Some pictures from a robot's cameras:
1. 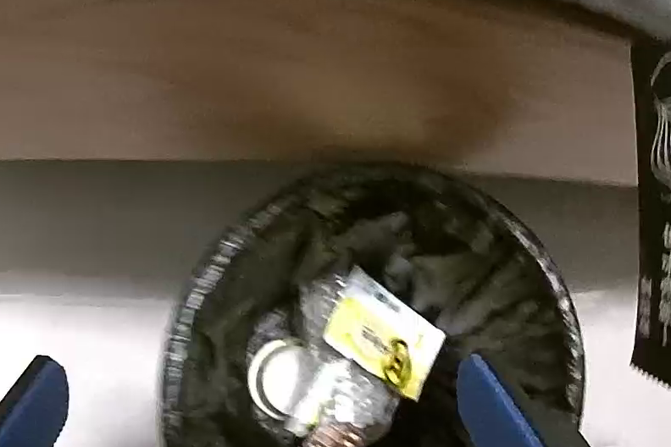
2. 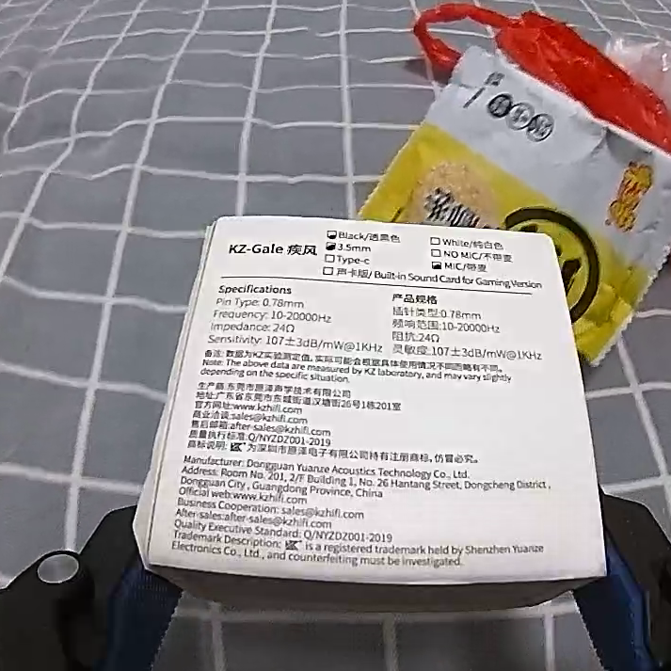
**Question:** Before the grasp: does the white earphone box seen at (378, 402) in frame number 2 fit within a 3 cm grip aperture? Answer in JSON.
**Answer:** {"estimate": false}

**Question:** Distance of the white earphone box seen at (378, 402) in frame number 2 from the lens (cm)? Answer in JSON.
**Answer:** {"estimate_cm": 9.0}

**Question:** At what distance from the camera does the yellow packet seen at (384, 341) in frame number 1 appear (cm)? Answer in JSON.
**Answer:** {"estimate_cm": 41.5}

